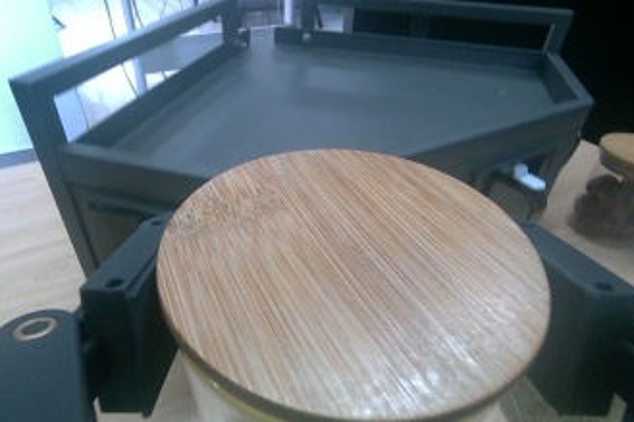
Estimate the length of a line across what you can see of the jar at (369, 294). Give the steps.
Actual size ≈ 6.1 cm
Edge pixels: (160, 294), (550, 294)
Size in the image = 550 - 160 = 390 px
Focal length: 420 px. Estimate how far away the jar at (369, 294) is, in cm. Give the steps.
Distance = focal length * actual size / size in the image = 420 * 6.1 / 390 = 6.6 cm
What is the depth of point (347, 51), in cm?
40.3
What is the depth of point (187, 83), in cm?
30.2
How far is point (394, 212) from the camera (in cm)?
8.2
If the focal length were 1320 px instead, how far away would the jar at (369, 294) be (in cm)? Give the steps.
Distance = focal length * actual size / size in the image = 1320 * 6.1 / 390 = 20.6 cm
